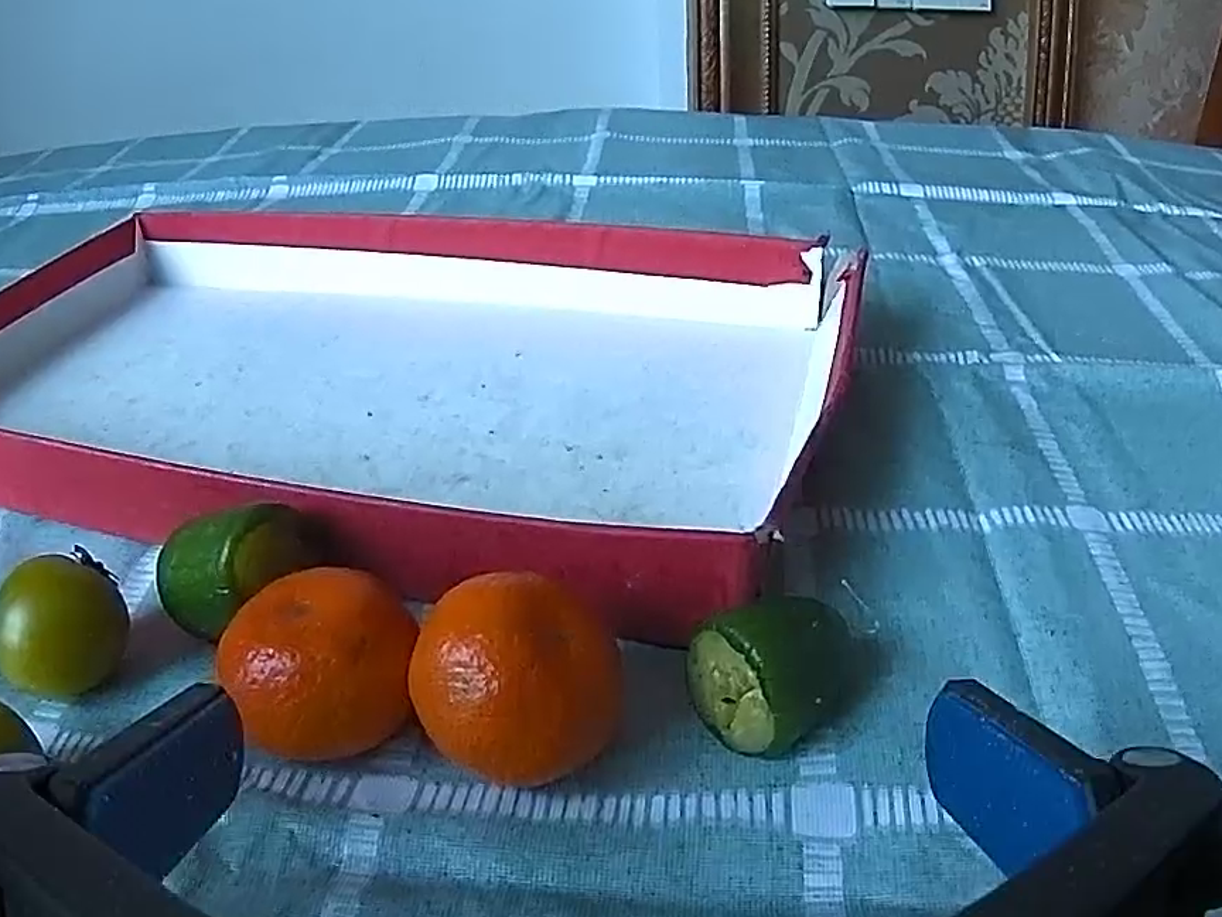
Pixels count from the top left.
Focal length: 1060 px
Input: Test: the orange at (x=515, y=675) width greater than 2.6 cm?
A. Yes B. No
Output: A.
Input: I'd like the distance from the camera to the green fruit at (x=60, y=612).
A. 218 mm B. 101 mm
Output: A.
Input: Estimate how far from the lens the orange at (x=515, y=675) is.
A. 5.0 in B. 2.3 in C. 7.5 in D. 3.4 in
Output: C.
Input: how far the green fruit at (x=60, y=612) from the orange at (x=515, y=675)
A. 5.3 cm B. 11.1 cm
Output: B.
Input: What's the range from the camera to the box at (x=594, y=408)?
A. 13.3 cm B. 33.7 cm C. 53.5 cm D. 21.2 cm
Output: B.
